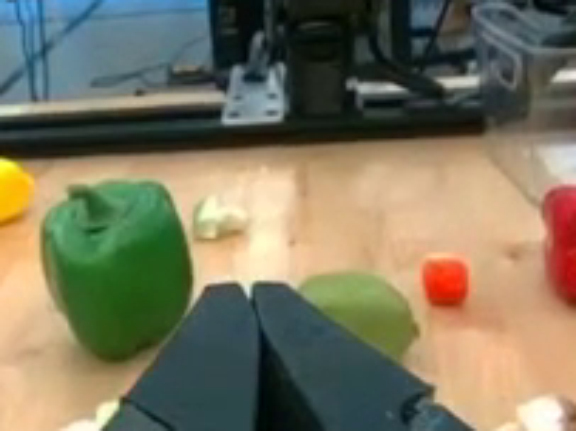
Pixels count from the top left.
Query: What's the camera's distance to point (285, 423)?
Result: 87 millimeters
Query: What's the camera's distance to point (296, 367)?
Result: 85 millimeters
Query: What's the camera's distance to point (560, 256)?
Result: 496 millimeters
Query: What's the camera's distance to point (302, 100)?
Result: 764 millimeters
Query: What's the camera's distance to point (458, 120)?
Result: 767 millimeters
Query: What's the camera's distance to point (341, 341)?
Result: 90 millimeters
